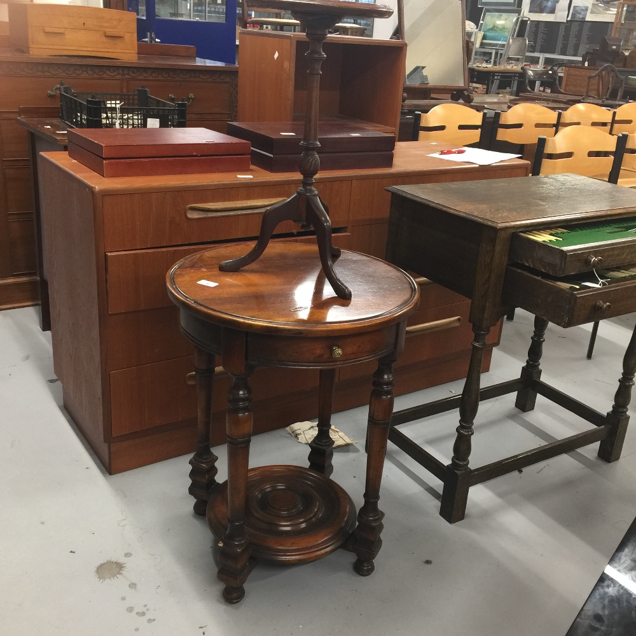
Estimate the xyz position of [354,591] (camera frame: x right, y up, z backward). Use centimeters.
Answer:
(9, -67, -166)

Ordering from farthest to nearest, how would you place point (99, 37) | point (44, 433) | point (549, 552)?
point (99, 37)
point (44, 433)
point (549, 552)

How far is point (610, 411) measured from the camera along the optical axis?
2.32 meters

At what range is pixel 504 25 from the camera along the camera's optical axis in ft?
26.9

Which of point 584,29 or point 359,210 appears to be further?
point 584,29

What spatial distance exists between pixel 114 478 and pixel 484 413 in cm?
136

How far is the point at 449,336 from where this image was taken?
2.62 metres

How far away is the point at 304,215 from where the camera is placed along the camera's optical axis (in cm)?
156

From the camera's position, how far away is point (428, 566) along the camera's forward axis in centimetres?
176

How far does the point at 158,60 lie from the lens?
3438 mm

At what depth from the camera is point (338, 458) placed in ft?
7.19

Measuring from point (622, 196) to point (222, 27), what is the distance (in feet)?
12.2

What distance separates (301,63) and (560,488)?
1957 mm

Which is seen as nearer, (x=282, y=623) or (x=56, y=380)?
(x=282, y=623)

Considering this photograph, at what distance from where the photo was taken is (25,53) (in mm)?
3074

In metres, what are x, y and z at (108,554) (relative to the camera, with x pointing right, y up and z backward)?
(-0.53, -0.60, -1.72)

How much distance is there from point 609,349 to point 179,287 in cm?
239

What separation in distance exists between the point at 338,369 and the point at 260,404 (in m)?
0.28

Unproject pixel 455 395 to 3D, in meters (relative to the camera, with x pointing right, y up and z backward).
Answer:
(0.51, -0.29, -2.52)

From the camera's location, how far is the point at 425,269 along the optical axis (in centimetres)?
202

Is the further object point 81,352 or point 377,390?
point 81,352

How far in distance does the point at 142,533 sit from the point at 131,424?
0.33 meters

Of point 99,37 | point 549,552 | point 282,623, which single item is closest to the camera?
point 282,623
